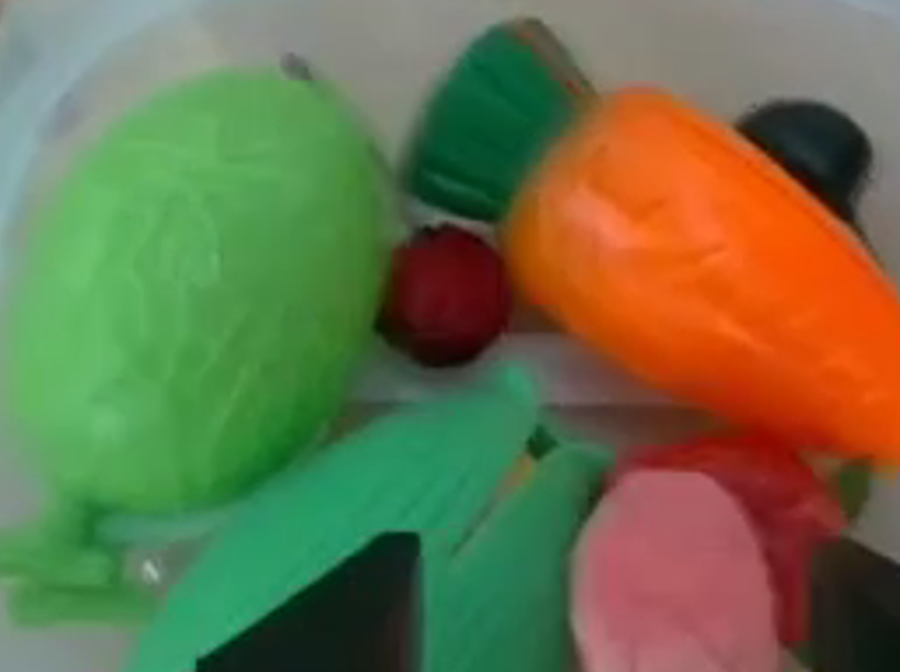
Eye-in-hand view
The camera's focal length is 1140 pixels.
Held at the same distance in front of a wrist camera, which would block more of the view, the small red toy strawberry @ (446, 309) or the green bumpy fruit @ (204, 264)?

The green bumpy fruit.

Which half of the photo should I crop off to keep the green bumpy fruit @ (204, 264), left or right?

Right.

If a robot planned a grasp for the green bumpy fruit @ (204, 264) assuming it was the size of the small red toy strawberry @ (446, 309), would it overestimate or underestimate the object's width?

Underestimate.

If you traced a finger across the picture starting from its right side, would it hit the small red toy strawberry @ (446, 309) after the green bumpy fruit @ (204, 264)?

No.

